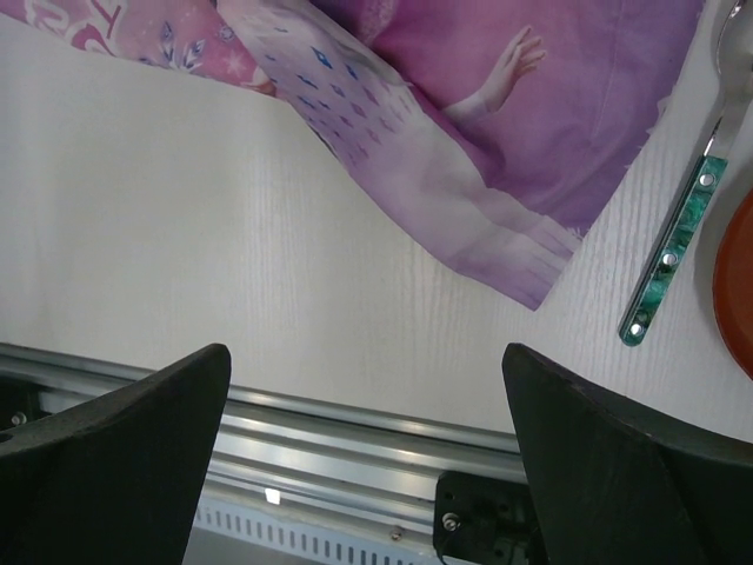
- gap fingertips the green-handled spoon: 0.248 m
- forward TCP travel left to the orange plate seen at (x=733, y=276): 0.089 m
- lateral gap from the fingertips to the orange plate: right by 0.206 m
